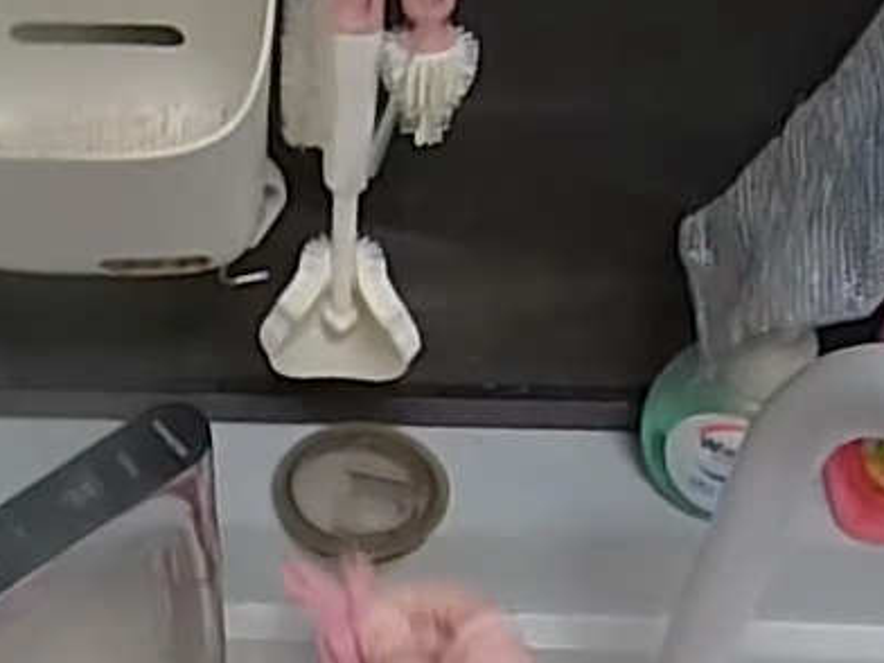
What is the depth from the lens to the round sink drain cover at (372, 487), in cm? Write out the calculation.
Opposite edges: (271, 495), (450, 495)
Real span across the line of sight ~ 8.6 cm
Span in pixels = 450 - 271 = 179 px
Focal length ~ 1320 px
Depth = focal length * real span / span in pixels = 1320 * 8.6 / 179 = 63.4 cm
